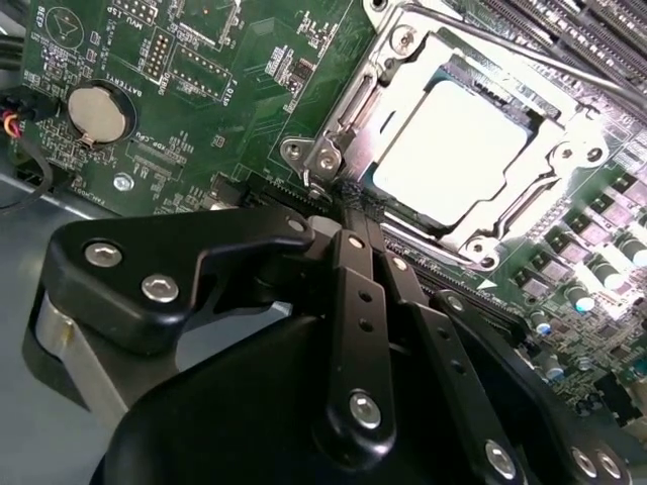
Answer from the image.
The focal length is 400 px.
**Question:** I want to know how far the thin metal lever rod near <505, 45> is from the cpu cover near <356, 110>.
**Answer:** 51 mm.

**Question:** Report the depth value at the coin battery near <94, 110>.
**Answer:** 139 mm.

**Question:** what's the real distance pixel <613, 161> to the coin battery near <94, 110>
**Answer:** 186 mm.

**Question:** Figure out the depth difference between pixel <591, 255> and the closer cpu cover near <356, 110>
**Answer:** 31 mm.

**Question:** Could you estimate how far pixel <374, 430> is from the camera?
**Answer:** 60 mm.

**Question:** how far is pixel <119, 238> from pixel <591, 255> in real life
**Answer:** 176 mm.

